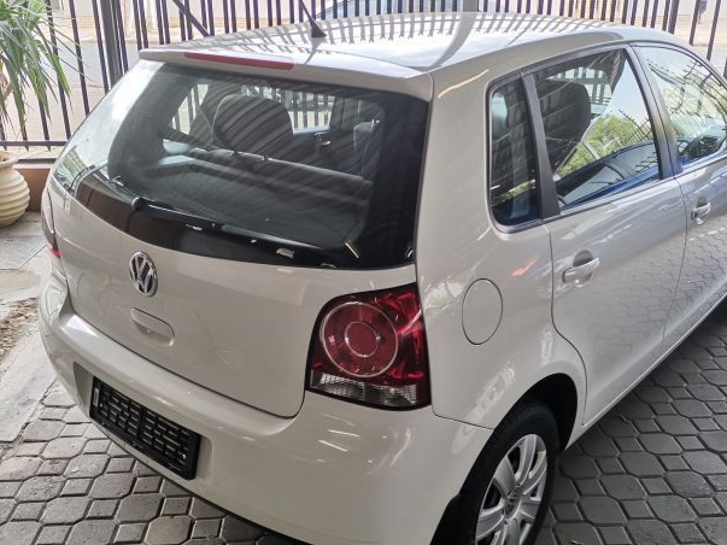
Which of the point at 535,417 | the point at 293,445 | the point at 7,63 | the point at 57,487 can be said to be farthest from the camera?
the point at 7,63

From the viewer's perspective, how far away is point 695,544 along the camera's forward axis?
8.26 ft

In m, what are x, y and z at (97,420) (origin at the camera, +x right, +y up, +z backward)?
(-0.84, -0.47, -2.34)

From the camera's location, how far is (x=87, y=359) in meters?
2.27

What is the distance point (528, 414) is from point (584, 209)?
0.67 metres

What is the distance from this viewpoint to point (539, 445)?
230 centimetres

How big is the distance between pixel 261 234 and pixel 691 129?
210 cm

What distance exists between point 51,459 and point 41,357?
87 cm

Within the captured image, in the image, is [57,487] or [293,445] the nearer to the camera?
[293,445]

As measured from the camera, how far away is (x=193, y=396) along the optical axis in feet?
6.60

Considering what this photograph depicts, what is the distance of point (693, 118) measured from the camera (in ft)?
10.3

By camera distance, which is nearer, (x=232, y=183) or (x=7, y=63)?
(x=232, y=183)

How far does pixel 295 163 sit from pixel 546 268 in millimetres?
771

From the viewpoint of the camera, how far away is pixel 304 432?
5.92 ft

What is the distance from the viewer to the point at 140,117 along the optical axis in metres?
2.37

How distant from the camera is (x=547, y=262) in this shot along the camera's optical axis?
2.11 meters

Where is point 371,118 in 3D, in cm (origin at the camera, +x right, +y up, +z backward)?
(2, 40, -192)

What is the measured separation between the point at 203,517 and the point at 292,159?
1.37 meters

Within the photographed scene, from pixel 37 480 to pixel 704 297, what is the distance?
294 centimetres

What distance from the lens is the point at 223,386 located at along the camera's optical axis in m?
1.96

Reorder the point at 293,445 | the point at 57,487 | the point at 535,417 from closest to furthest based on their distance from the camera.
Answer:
the point at 293,445
the point at 535,417
the point at 57,487

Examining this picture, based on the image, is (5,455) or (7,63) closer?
(5,455)

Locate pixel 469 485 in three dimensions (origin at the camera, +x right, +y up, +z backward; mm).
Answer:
(291, -583, -1997)
